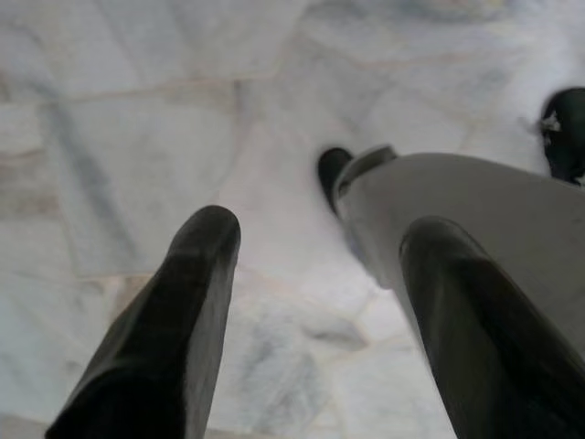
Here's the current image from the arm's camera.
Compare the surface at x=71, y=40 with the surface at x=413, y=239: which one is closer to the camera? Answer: surface at x=413, y=239
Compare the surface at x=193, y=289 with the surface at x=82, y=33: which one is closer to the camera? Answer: surface at x=193, y=289
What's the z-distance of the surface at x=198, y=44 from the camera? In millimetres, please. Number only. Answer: 572
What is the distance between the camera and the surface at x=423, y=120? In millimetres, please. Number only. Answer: 578
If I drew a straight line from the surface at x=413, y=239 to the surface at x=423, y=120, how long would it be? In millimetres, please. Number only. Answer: 534
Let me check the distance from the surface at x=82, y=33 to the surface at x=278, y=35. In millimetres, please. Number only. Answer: 309
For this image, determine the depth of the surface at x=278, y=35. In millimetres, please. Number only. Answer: 562
